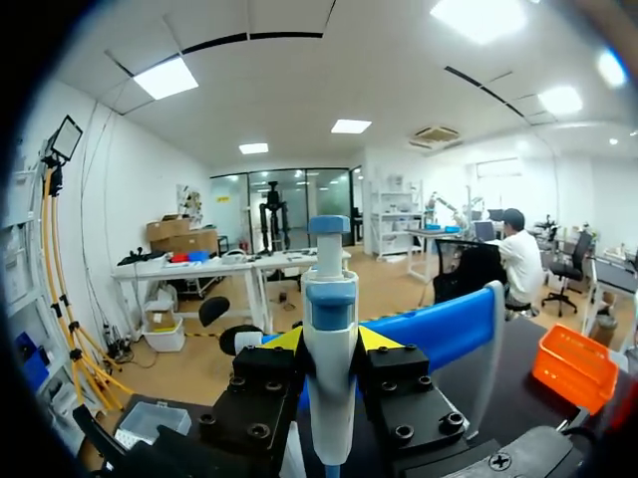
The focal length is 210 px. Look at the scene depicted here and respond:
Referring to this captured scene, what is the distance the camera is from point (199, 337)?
169.4 centimetres

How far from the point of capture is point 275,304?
2565 mm

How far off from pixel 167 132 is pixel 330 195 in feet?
14.404

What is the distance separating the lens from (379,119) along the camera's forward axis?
2.930 meters

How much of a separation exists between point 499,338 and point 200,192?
5.541 m

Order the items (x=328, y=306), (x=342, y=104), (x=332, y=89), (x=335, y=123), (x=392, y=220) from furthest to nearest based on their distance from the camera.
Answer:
(x=392, y=220) → (x=335, y=123) → (x=342, y=104) → (x=332, y=89) → (x=328, y=306)

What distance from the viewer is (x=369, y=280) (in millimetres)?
3247

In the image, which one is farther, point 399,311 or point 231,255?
point 399,311

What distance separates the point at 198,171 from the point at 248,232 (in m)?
2.150

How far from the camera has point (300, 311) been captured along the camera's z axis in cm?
235.8

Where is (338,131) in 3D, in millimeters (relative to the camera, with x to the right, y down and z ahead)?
(165, -2177, 3489)

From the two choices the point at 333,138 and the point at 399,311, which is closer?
the point at 399,311

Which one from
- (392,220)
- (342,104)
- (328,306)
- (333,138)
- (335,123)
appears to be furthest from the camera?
(392,220)

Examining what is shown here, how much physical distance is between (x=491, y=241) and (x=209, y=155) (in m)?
5.423

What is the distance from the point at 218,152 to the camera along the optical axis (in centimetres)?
394.0

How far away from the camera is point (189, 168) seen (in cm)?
363.7

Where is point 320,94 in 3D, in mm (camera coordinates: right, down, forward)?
(-114, -1971, 2154)

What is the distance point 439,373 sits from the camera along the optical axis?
1.235 feet

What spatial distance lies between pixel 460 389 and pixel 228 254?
5.928 ft

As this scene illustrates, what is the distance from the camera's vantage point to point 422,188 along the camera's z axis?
454.5cm

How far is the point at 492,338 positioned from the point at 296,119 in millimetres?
3542

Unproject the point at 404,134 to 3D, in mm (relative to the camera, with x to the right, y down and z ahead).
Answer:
(1479, -2273, 3573)

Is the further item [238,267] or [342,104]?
[342,104]
